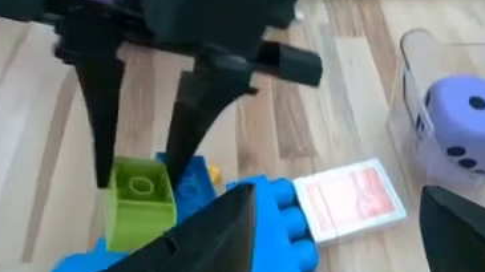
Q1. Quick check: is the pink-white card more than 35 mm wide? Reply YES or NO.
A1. YES

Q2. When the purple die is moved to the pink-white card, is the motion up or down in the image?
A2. down

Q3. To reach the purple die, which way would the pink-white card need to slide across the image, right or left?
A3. right

